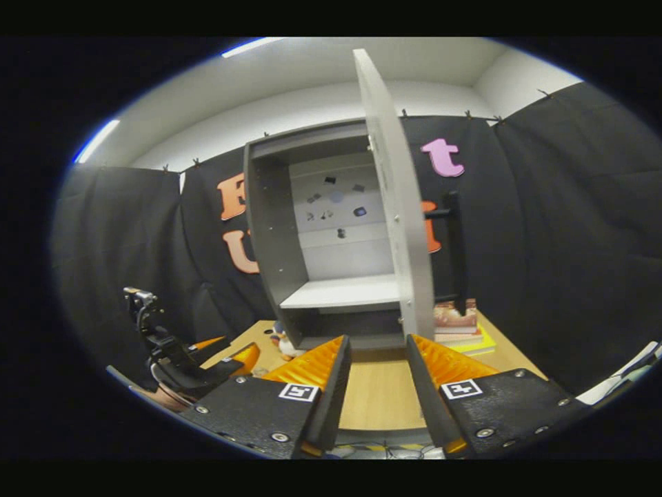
Operator: From the camera, how far is point (470, 295)? Roughly is fine. Reply in plain English.
Robot: I'd say 968 millimeters.
Operator: Compared with point (358, 218), is the grey cabinet at (275, 228) farther from the camera? (yes/no)
Robot: No.
Operator: which of point (272, 109) and point (278, 259) does the camera see from farther away
Reply in plain English.
Robot: The farther one is point (272, 109).
Operator: Please determine how far apart point (358, 218) and point (220, 174) are. Roughly is fine. Reply in plain English.
Robot: roughly 963 millimeters
Operator: how about point (220, 174), is it farther than 770 millimeters from the camera
(yes/no)
Robot: Yes.
Operator: If I'm looking through this camera, how far away is point (325, 202)? Roughly is fine. Reply in plain English.
Robot: About 938 millimeters from the camera.
Operator: how far away is point (349, 235) from the camera in this shot
Roughly is fine. Reply in plain English.
Robot: About 947 millimeters.
